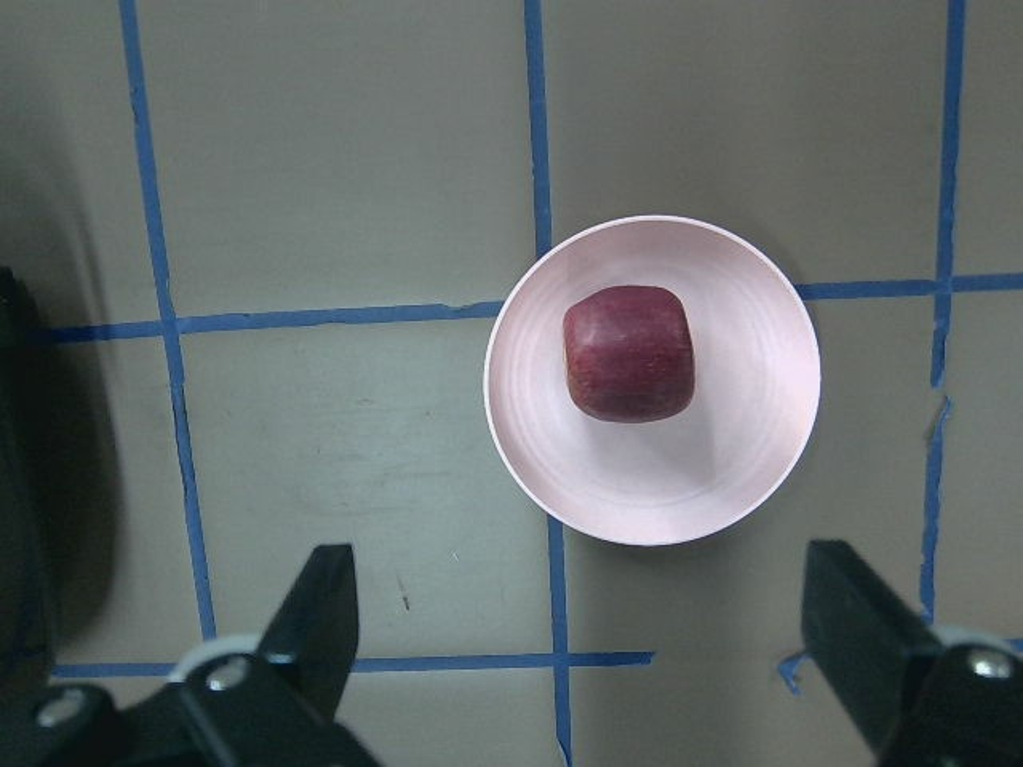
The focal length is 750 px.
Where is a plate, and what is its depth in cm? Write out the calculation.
Pixel: (680, 478)
Edge pixels: (485, 380), (819, 380)
Apparent span = 819 - 485 = 334 px
Real span: about 19.5 cm
Distance = focal length * real span / apparent span = 750 * 19.5 / 334 = 43.8 cm
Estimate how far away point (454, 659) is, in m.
0.507
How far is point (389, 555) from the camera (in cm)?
49.6
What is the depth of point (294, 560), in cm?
49.8
